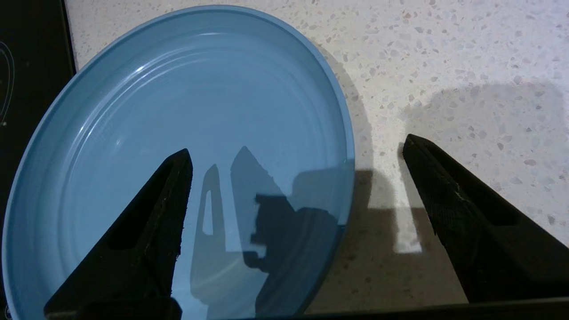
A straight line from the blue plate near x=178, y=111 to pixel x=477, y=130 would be 0.164 m long.
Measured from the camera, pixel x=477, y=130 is 0.131 m away.
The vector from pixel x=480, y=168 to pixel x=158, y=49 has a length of 0.195 m.
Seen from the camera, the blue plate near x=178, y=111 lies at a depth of 0.182 m.
